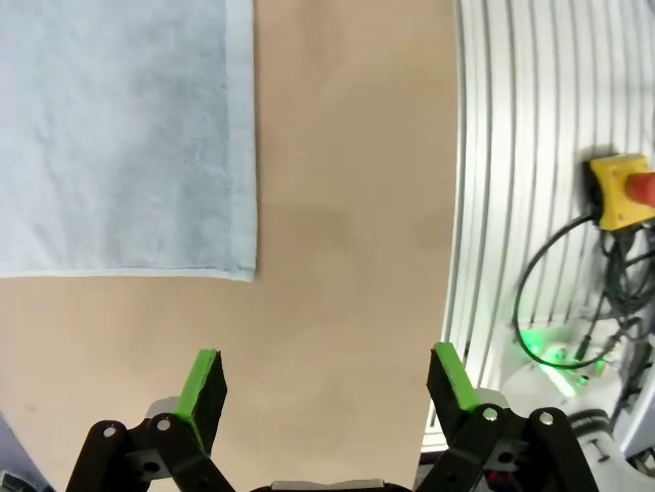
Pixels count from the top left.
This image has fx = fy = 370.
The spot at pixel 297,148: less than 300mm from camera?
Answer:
yes
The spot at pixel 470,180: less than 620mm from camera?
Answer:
yes
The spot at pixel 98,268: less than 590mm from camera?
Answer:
yes
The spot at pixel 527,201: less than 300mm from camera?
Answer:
no
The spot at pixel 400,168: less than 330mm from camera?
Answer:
yes
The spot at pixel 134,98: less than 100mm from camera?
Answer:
no
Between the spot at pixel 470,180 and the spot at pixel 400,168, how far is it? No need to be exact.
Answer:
approx. 177mm
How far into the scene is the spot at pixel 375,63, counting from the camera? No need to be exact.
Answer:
approx. 216mm
